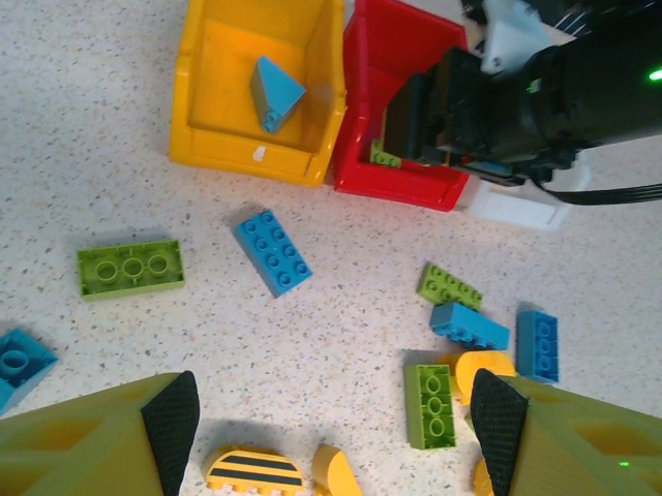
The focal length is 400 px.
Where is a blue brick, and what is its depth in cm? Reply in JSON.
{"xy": [261, 235], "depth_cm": 31.2}
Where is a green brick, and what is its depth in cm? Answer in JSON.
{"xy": [127, 269], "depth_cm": 27.0}
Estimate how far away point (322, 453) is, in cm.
28.8
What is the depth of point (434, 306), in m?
0.373
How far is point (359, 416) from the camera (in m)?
0.316
